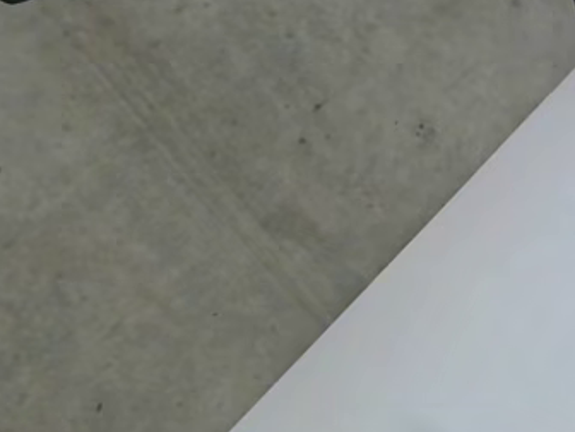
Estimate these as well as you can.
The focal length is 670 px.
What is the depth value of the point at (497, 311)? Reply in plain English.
From where the picture was taken, the point at (497, 311) is about 18.0 inches away.

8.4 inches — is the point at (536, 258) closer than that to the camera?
no

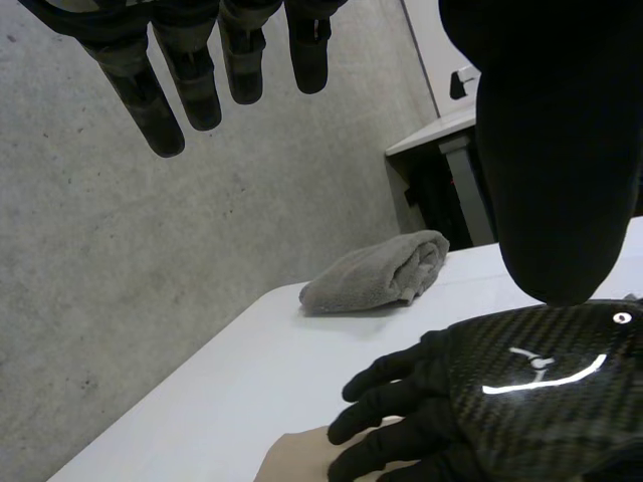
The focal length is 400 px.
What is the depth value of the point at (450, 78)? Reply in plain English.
From where the picture was taken, the point at (450, 78) is about 90.8 inches away.

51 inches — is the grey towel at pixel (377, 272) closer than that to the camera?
yes

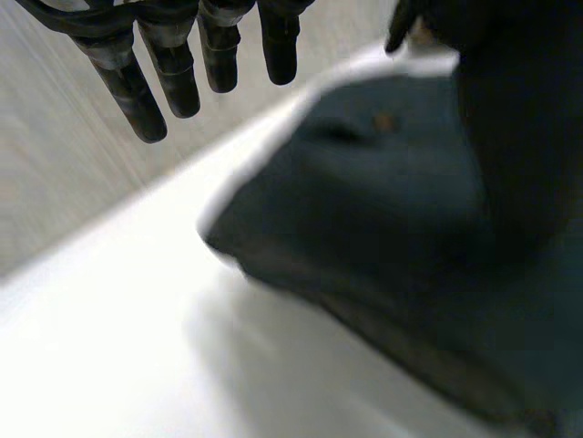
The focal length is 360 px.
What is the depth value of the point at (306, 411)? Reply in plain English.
From where the picture was taken, the point at (306, 411) is about 8.1 inches away.

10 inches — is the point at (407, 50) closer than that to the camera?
no

